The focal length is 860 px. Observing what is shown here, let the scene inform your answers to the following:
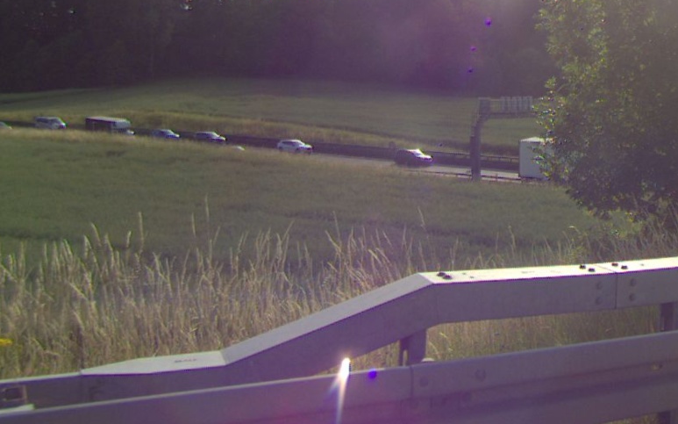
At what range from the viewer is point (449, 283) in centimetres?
2438

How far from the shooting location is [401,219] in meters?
42.5

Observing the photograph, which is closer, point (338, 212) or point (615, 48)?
point (615, 48)

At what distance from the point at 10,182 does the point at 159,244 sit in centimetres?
2767

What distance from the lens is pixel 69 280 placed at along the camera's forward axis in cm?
2496

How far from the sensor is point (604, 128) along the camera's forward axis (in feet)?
41.5

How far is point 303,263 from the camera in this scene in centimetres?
2736

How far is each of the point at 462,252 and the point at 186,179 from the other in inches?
1104

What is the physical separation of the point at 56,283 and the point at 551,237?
2052 cm

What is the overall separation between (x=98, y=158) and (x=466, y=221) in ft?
129

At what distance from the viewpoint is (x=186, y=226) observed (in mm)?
36557

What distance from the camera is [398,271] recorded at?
28.8m

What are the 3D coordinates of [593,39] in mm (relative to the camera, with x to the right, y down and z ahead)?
(4244, -2738, 13818)

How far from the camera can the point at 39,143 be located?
270 ft

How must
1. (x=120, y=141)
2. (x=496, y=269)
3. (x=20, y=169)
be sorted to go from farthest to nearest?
(x=120, y=141) → (x=20, y=169) → (x=496, y=269)

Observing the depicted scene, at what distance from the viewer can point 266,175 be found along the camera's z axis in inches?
2343

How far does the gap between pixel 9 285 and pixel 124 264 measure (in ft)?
15.9

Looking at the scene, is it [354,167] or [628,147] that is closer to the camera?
[628,147]

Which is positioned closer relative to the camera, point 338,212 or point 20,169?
point 338,212

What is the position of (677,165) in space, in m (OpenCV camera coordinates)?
(5.29, -0.67, 12.97)

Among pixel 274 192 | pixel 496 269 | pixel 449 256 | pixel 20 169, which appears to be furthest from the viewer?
pixel 20 169

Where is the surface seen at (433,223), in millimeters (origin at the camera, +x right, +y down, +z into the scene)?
(4619, 543, 41486)

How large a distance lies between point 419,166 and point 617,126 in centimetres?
5220
